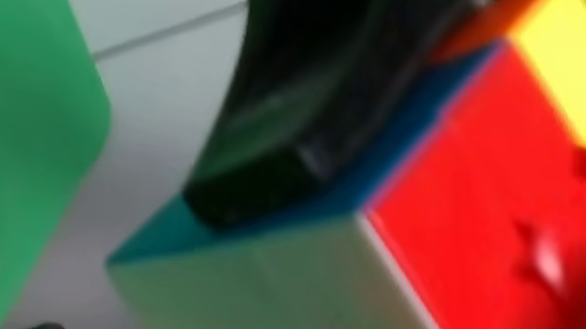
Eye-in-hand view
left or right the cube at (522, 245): right
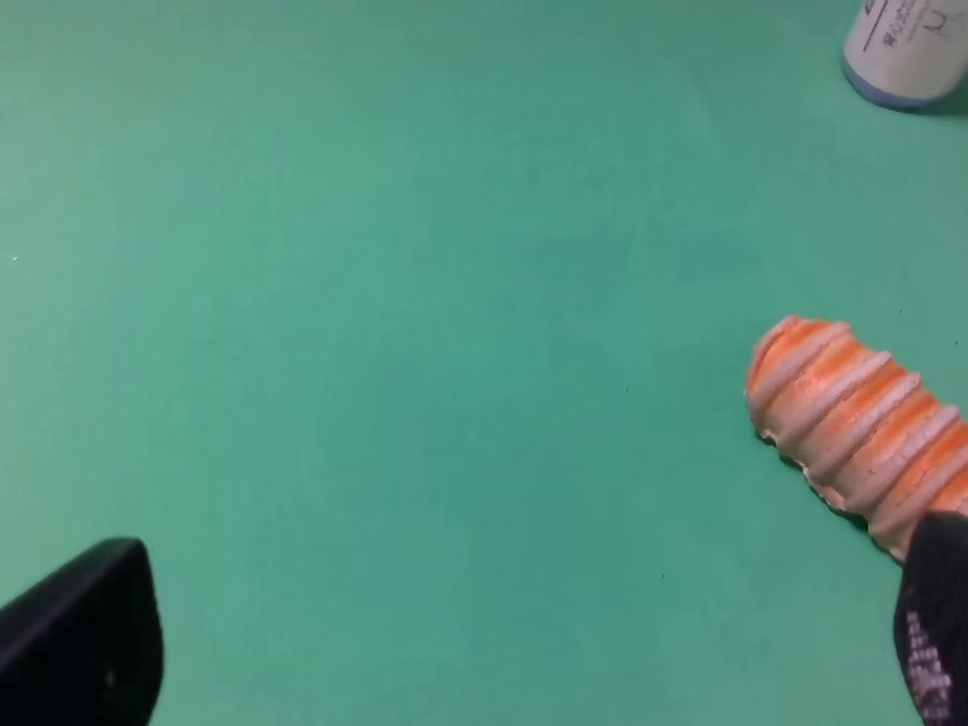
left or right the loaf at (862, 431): right
